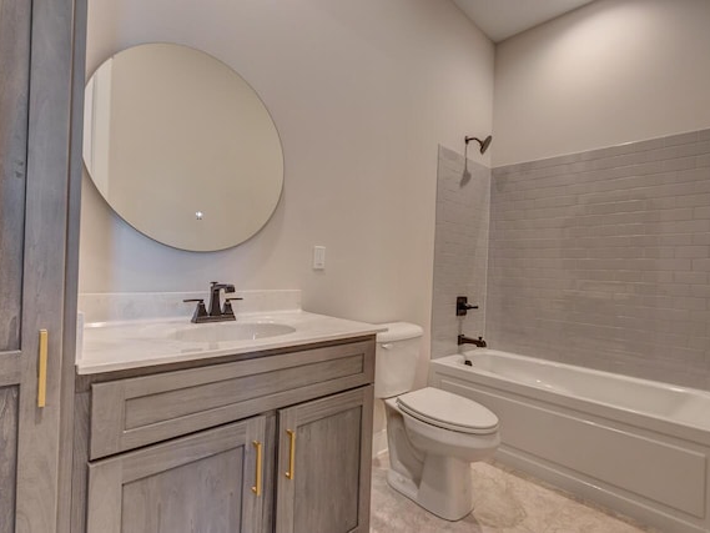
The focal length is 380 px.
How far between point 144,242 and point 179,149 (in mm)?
372

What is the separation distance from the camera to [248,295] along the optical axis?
1.62m

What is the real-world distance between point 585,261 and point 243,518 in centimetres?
246

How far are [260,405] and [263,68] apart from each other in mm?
1387

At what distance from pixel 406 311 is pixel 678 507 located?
152 centimetres

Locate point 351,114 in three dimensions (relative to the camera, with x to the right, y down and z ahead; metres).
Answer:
(-0.02, -0.81, 2.04)

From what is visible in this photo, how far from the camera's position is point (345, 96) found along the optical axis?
200 cm

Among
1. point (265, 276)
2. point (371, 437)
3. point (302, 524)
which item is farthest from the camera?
point (265, 276)

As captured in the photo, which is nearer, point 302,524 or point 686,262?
point 302,524

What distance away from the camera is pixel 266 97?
168 cm

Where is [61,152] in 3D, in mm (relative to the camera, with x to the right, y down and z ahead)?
(-566, -219, 744)

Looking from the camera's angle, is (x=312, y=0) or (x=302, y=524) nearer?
(x=302, y=524)

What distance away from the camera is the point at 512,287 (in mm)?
2884

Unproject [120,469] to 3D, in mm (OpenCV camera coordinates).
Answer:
(-511, 443, 838)

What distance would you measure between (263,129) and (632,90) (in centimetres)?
230

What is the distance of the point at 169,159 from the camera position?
142cm

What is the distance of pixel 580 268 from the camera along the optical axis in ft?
8.36

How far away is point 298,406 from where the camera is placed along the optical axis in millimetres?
1162

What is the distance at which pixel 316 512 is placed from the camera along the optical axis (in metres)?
1.23

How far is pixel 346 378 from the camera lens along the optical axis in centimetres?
131

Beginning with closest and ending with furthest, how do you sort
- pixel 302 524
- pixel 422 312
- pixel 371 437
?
pixel 302 524
pixel 371 437
pixel 422 312

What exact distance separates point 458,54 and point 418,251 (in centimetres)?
145
